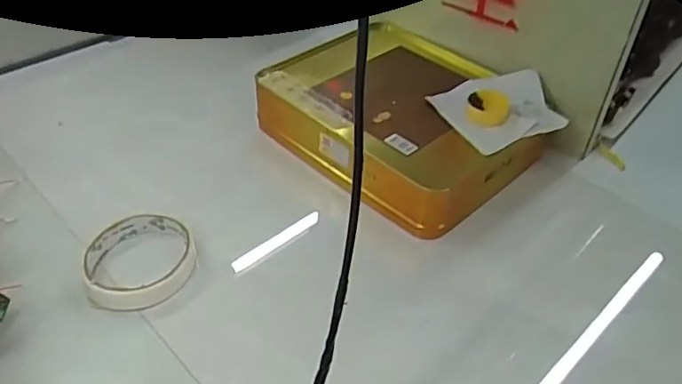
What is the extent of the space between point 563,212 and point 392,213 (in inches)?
6.56

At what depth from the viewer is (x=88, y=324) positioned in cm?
43.0

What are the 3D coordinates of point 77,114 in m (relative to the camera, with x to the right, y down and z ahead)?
(-0.281, -0.083, 0.629)

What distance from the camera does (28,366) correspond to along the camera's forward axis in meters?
0.40

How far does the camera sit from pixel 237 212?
0.53 m

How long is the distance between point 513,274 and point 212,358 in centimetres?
24.9

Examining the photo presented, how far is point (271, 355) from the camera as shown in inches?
16.28

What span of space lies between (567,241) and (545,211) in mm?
46

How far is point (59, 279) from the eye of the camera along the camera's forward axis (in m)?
0.46

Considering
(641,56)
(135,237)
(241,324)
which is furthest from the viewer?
(641,56)

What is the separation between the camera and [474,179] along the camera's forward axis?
517 mm

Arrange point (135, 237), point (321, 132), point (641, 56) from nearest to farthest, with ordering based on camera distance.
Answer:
point (135, 237) → point (321, 132) → point (641, 56)

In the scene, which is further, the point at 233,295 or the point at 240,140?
the point at 240,140

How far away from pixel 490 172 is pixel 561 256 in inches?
3.71

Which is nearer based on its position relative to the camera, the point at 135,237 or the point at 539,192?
the point at 135,237

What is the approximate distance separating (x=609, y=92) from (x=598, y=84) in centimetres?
1.3

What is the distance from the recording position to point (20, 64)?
27.37 inches

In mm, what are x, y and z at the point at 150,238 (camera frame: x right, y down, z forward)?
(-162, 40, 501)

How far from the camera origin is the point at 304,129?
1.837ft

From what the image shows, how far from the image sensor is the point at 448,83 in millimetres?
605

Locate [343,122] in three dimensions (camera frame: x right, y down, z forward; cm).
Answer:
(0.2, -6.5, 54.6)

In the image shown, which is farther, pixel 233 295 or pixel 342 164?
pixel 342 164

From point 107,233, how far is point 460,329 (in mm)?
292
